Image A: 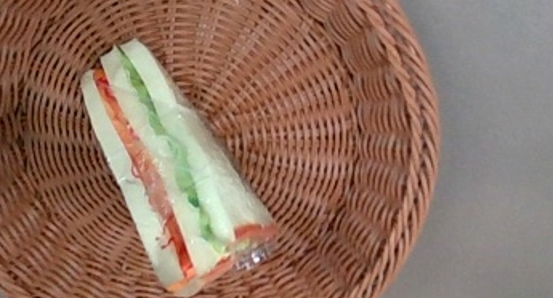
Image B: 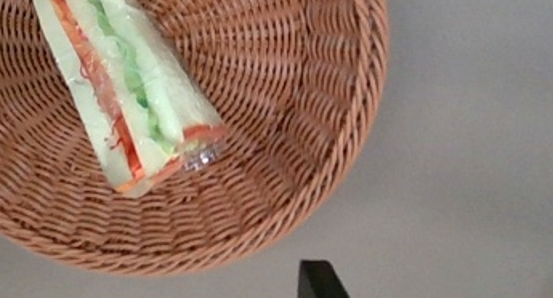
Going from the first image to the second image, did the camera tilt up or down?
down

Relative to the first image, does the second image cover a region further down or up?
down

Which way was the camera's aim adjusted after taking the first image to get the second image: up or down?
down

